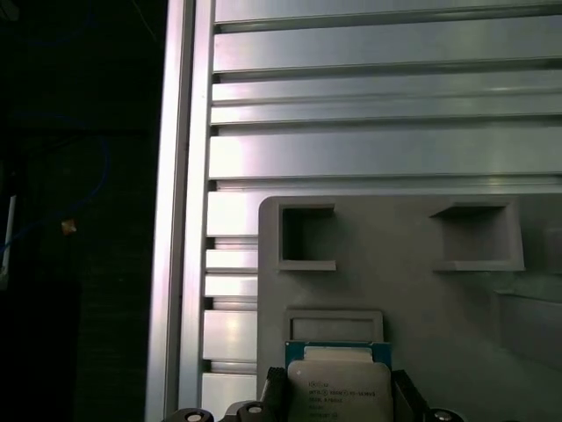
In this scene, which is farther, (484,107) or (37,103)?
(37,103)

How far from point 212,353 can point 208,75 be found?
7.41 inches

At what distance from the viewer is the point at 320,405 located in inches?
5.42

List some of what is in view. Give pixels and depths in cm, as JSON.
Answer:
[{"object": "ribbed metal table", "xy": [370, 96], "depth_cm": 23.6}, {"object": "cpu", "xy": [338, 386], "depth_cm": 13.9}]

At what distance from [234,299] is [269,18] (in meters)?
0.201

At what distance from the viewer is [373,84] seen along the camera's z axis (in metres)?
0.237

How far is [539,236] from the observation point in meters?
0.216

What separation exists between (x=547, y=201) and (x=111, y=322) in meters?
1.219

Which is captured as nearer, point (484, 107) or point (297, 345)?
point (297, 345)

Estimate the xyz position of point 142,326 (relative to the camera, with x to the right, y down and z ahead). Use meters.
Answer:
(-0.448, 0.357, 1.120)

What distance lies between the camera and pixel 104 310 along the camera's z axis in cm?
113.5

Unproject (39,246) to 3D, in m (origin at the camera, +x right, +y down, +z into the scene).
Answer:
(-0.819, 0.103, 1.168)

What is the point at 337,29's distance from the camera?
24.5 cm

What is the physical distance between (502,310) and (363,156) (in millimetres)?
129

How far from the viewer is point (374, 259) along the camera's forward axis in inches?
8.56

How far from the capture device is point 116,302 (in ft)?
3.725

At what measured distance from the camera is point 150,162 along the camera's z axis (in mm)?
1182
